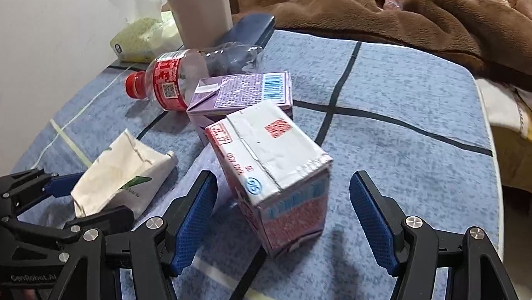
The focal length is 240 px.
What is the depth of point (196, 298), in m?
0.103
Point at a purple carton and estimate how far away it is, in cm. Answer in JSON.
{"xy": [219, 97], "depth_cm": 15.5}
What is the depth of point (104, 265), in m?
0.052
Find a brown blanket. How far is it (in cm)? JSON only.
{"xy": [447, 17], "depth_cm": 39.2}
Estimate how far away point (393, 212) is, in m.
0.081
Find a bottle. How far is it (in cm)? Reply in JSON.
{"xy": [170, 80], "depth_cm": 19.0}
